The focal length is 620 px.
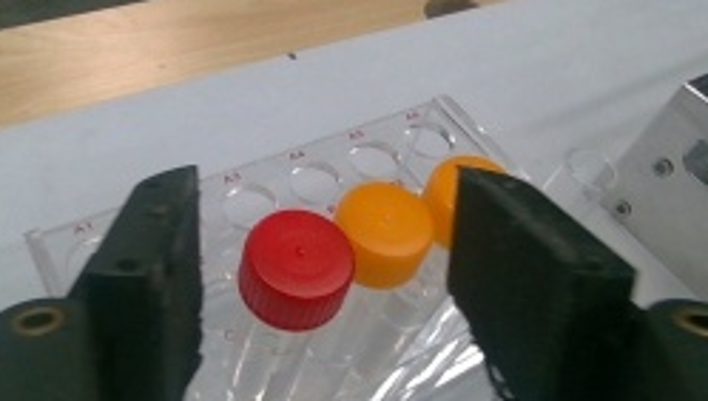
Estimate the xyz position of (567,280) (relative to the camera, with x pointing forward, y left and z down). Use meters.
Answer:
(0.077, -0.025, 0.009)

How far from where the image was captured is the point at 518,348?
0.087 meters

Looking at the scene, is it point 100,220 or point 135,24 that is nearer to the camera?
point 100,220

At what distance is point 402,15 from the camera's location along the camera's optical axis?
0.437 metres

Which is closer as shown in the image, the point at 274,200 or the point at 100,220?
the point at 100,220

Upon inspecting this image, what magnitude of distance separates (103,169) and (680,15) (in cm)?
40.5

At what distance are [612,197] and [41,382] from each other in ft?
0.998

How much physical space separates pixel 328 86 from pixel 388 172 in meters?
0.140

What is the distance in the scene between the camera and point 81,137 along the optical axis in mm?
278

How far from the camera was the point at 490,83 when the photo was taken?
37.1 centimetres

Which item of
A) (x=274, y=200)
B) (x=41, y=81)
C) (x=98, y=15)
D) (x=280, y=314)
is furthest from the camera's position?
(x=98, y=15)

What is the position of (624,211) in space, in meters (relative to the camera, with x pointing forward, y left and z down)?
(0.317, -0.127, 0.006)

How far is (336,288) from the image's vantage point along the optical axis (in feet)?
0.360

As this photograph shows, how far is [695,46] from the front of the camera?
44.1 centimetres

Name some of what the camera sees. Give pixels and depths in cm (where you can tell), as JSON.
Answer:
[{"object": "red-capped tube", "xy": [297, 268], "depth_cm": 10.9}, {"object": "clear rack", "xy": [251, 209]}]

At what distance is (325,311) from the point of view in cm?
11.2

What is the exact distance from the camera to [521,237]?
8.8 centimetres

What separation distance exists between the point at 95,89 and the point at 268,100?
10.0 cm
